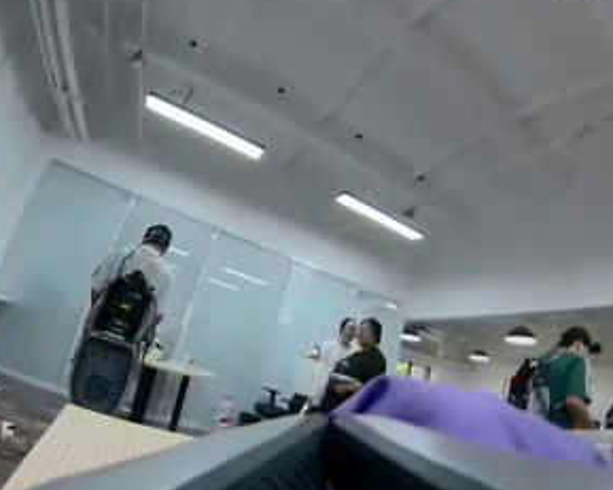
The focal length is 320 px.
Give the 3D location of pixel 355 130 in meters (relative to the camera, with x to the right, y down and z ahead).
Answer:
(0.582, -1.387, 3.711)

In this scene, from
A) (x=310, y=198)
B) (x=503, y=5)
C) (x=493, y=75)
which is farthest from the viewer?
(x=310, y=198)

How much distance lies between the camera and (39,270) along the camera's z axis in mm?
2891

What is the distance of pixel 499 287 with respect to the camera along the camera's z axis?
3.854 m

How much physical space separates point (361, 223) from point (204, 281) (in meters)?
2.548

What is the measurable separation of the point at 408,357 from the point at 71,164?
19.737ft

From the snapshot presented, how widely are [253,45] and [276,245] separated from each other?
2.403 meters

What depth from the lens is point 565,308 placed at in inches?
119.27

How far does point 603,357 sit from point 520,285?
4.574 m

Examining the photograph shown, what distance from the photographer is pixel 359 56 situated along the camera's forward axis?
2.774 meters

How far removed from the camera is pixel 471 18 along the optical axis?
6.919ft

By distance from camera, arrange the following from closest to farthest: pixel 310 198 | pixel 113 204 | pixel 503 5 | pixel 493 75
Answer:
1. pixel 503 5
2. pixel 493 75
3. pixel 113 204
4. pixel 310 198

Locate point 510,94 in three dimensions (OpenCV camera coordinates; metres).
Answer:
(1.956, -1.477, 2.616)

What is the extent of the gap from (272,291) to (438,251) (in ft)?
9.134

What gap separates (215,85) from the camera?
3.149m

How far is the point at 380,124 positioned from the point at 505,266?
8.262ft

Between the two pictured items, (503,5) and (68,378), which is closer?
(503,5)

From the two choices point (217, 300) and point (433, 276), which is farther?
point (433, 276)

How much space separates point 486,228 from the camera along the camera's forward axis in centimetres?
430.2

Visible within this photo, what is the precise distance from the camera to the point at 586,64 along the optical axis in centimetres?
201.3

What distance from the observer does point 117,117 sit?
11.753 ft

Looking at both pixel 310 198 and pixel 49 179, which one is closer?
pixel 49 179

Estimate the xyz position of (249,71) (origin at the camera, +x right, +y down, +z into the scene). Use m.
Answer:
(-0.629, -1.896, 3.227)
